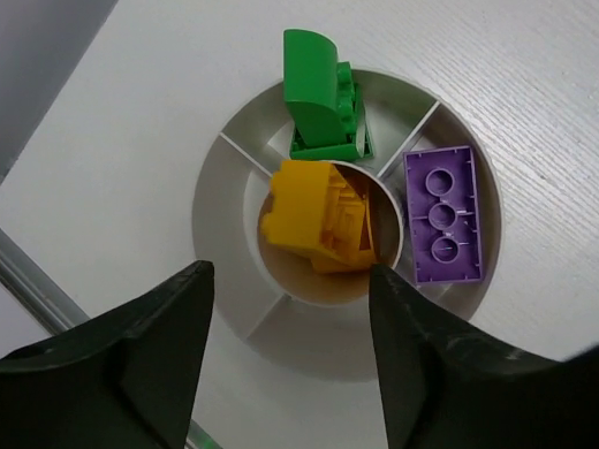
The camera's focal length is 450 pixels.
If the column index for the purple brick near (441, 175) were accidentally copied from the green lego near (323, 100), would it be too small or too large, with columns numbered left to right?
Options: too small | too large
too small
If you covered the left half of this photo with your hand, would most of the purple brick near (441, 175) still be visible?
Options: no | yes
yes
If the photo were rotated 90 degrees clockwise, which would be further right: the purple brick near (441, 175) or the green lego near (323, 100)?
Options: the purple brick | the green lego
the green lego
